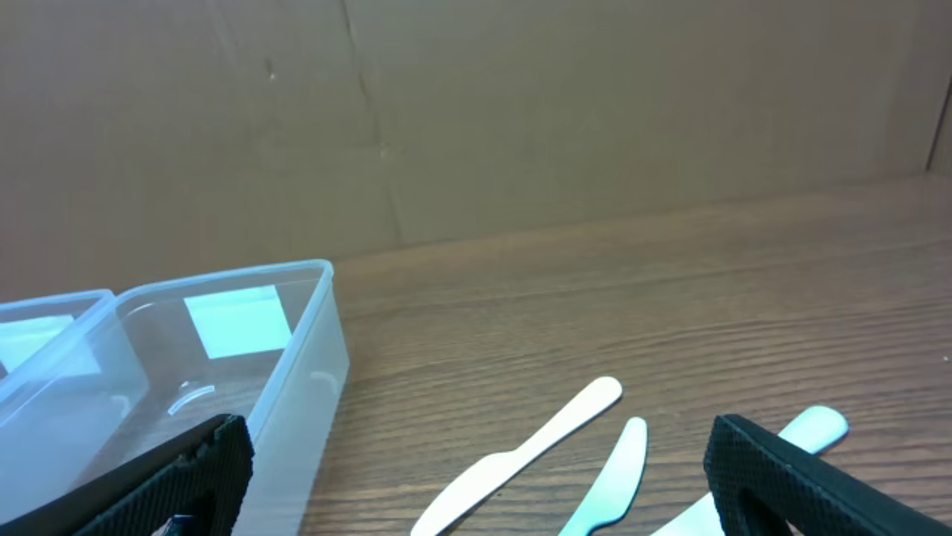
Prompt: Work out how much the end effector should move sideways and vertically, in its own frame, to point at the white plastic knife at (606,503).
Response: Right: 8 centimetres, then down: 17 centimetres.

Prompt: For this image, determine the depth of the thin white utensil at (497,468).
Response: About 31 centimetres.

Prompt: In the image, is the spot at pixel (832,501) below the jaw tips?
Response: Yes.

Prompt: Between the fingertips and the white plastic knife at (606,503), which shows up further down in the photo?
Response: The white plastic knife at (606,503).

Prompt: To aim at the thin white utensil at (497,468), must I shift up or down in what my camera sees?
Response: Down.

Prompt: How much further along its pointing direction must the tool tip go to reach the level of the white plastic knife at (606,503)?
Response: About 12 centimetres.

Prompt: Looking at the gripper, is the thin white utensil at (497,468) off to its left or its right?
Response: Right.

